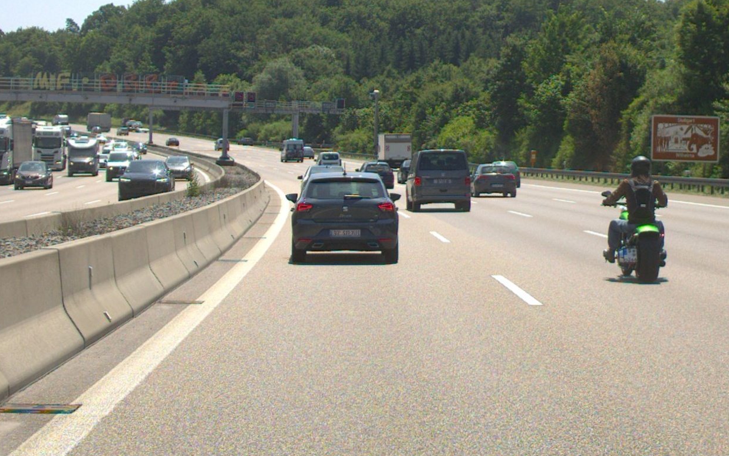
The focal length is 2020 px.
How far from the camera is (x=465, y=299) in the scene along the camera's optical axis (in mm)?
22770

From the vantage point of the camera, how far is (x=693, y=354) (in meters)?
16.3

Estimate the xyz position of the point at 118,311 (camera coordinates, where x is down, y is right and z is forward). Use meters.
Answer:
(0.74, -2.20, 18.08)

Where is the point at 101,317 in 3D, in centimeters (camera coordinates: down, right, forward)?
(75, -221, 1696)

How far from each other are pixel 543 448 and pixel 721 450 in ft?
3.12

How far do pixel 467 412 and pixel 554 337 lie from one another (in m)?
5.39

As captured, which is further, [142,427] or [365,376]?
[365,376]

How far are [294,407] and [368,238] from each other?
17.4m

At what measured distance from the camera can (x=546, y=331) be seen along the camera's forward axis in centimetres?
1837

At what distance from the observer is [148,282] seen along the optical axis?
21.0 m

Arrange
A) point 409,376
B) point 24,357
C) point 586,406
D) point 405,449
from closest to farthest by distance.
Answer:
1. point 405,449
2. point 586,406
3. point 24,357
4. point 409,376

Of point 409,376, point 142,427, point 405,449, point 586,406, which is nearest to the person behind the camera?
point 405,449

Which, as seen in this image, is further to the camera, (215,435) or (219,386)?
(219,386)

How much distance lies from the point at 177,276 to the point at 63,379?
9258mm

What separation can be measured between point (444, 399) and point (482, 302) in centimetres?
902

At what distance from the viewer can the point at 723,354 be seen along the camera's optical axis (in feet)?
53.4

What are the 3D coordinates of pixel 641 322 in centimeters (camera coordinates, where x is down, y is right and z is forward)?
(90, 264, 1922)

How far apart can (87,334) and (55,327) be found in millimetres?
958

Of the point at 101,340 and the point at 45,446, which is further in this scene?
the point at 101,340

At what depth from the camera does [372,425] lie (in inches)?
468

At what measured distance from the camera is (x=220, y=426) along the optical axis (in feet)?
38.7

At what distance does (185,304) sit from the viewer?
2172cm

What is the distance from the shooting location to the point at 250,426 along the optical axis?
11.8 meters
